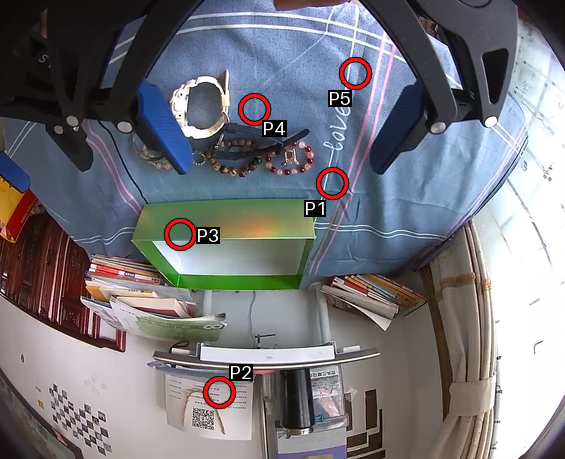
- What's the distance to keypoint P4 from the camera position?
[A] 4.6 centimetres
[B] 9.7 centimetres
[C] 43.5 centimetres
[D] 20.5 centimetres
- D
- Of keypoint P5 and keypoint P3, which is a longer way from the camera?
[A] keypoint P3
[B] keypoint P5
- A
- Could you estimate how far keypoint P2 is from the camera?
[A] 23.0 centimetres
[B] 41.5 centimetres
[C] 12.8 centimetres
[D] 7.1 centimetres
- B
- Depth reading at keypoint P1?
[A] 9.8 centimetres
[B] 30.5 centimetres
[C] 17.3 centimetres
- B
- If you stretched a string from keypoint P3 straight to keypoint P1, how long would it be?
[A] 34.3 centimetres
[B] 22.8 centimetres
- B
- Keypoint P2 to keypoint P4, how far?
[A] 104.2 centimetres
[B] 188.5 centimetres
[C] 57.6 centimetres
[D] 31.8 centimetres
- C
